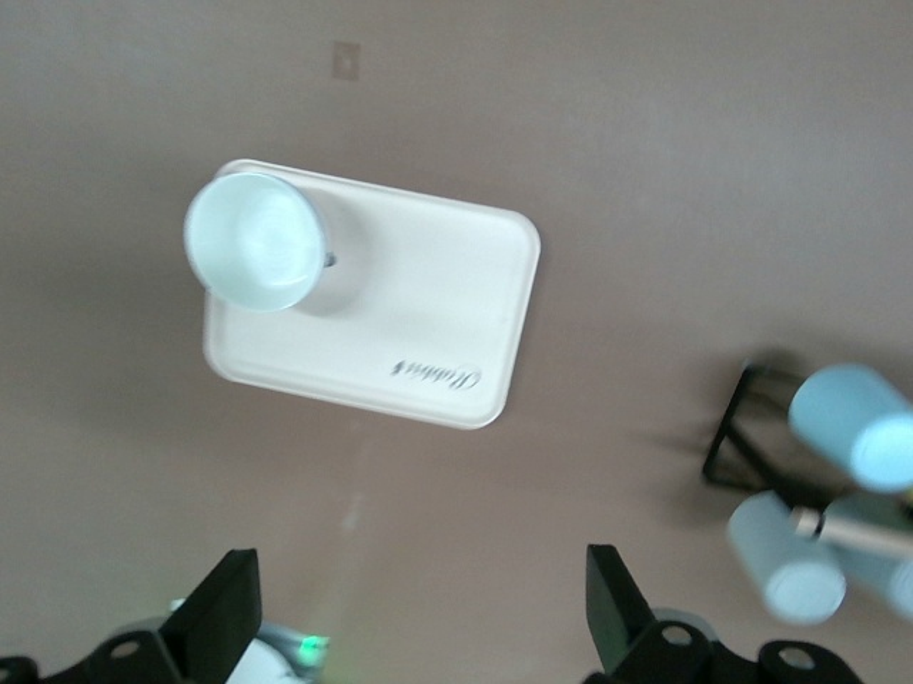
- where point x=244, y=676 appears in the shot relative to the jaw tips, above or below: below
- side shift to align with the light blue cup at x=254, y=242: 18.2 centimeters left
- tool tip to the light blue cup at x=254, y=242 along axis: 36.0 centimeters
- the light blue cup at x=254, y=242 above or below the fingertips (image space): above
